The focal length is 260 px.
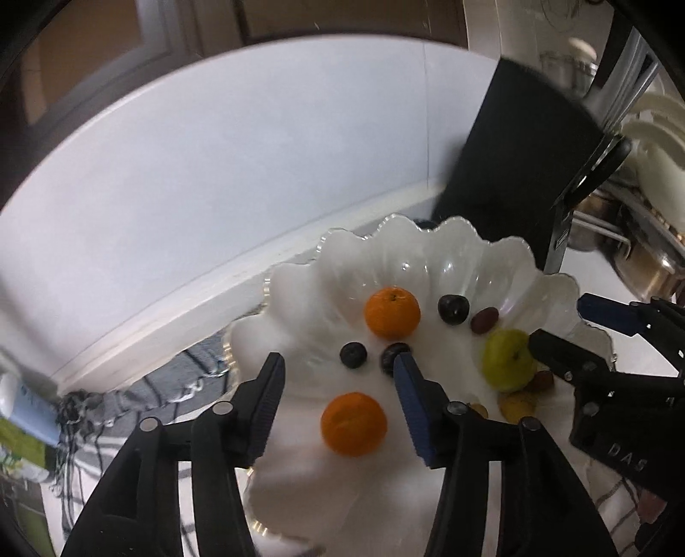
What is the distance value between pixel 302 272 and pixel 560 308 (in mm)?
225

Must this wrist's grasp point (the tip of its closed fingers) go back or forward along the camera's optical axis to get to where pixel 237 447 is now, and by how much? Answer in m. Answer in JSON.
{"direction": "back", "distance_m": 0.071}

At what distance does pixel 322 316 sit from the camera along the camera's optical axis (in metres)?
0.225

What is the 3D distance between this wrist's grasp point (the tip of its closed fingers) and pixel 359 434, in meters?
0.056

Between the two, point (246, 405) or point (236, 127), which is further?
point (236, 127)

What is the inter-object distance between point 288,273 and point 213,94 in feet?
0.530

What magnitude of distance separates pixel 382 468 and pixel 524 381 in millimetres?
119

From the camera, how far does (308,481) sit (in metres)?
0.135

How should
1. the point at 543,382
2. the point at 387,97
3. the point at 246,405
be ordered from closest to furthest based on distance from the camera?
the point at 246,405 < the point at 543,382 < the point at 387,97

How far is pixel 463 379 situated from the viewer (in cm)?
18.8

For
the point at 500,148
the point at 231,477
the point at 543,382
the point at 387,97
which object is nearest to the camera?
the point at 231,477

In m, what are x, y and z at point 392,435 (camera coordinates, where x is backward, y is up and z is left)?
(-0.169, -0.104, -0.039)

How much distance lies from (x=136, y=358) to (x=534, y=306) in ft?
1.319

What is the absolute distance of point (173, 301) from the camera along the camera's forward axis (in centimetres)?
22.9

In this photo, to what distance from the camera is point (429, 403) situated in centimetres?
7.7

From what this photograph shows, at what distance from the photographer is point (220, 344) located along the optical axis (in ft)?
0.789

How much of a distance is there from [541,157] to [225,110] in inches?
9.98

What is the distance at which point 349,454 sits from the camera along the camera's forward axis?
0.146 m

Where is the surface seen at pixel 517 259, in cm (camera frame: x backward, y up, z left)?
(-19.7, 2.9, -16.1)

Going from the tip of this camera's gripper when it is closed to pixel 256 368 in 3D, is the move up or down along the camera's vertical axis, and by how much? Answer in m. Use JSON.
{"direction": "down", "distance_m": 0.019}

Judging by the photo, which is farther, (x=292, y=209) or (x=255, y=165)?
(x=292, y=209)

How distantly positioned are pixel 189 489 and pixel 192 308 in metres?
0.175

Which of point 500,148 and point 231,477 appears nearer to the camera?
point 231,477

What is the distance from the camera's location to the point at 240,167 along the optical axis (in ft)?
0.637

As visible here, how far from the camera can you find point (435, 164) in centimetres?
30.3

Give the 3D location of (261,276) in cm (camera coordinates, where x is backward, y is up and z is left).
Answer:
(-25.7, 1.5, 7.8)

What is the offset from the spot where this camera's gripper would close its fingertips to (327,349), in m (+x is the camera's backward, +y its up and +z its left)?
(-0.087, -0.014, 0.010)
